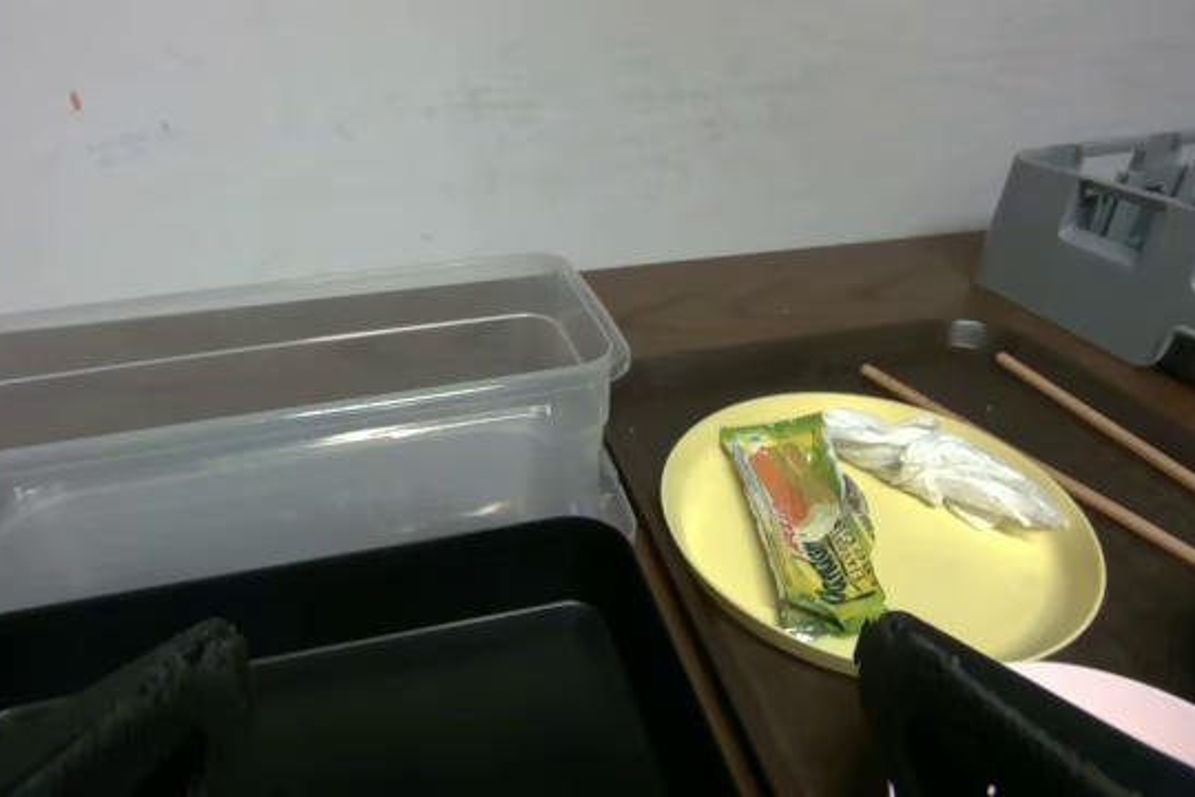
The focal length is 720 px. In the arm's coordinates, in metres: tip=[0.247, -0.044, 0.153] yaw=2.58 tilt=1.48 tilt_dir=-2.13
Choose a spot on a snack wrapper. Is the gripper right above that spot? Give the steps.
Snack wrapper: pixel (802, 497)
Going straight down, the gripper lands: below the picture
Error right in the picture ≈ 0.120 m
Error up in the picture ≈ 0.209 m
Picture right, in the arm's axes = (cos(yaw), sin(yaw)) = (cos(2.58), sin(2.58)) = (-0.846, 0.533)
Picture up, in the arm's axes = (-sin(yaw), cos(yaw)) = (-0.533, -0.846)
Move = error right × picture right + error up × picture up = 0.120 × (-0.846, 0.533) + 0.209 × (-0.533, -0.846) = (-0.213, -0.113) m
Goal = tip + move = (0.247, -0.044) + (-0.213, -0.113) = (0.034, -0.157) m
Distance to move = √((-0.213)² + (-0.113)²) = 0.241 m
Lined up (within 0.02 m)? 0.241 ≥ 0.02, so no
